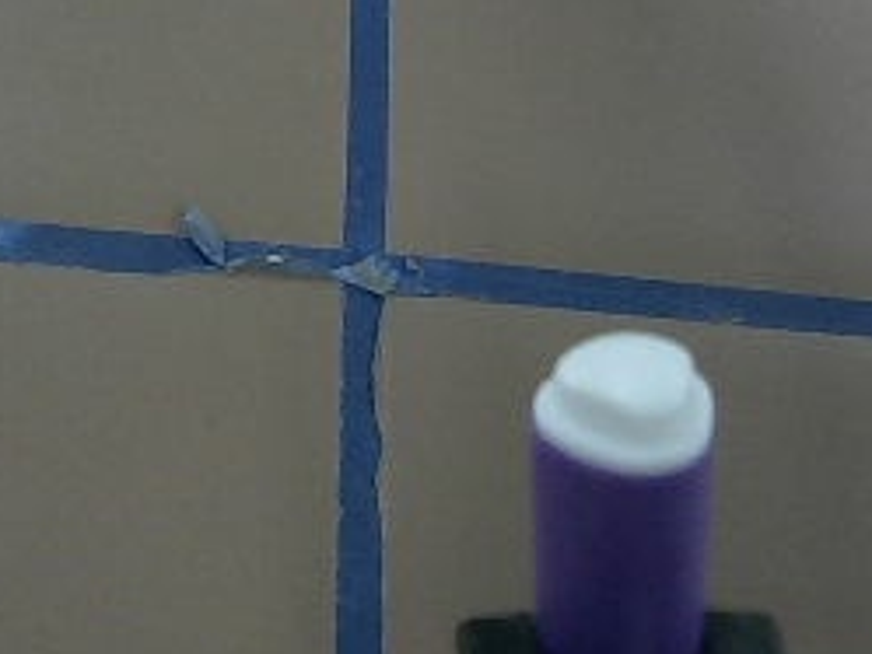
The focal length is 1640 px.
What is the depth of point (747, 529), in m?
0.361
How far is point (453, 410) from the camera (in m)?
0.351
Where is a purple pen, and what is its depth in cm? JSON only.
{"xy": [614, 620], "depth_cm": 14.2}
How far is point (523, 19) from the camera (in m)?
0.402
